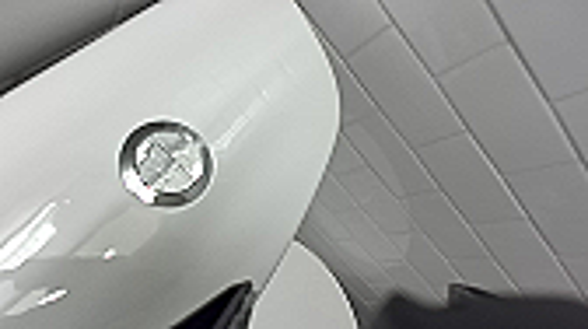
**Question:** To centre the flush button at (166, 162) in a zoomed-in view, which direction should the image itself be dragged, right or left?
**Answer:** Right.

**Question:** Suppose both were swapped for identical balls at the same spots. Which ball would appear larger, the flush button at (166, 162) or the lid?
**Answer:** The flush button.

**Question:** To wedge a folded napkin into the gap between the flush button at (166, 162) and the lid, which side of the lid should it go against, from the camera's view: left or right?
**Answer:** Left.

